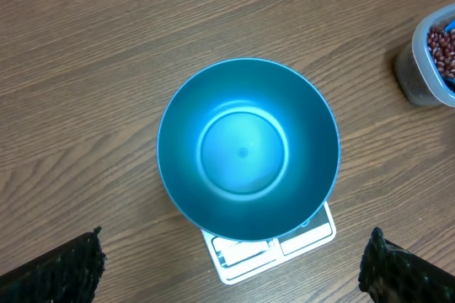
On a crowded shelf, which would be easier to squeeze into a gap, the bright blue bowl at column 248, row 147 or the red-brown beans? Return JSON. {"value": "the red-brown beans"}
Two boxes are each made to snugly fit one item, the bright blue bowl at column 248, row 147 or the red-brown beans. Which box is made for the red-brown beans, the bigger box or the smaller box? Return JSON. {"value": "the smaller box"}
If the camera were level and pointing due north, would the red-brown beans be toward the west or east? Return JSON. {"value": "east"}
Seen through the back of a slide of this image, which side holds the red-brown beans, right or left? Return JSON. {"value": "left"}
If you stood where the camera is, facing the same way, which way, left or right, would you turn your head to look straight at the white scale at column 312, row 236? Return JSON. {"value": "right"}
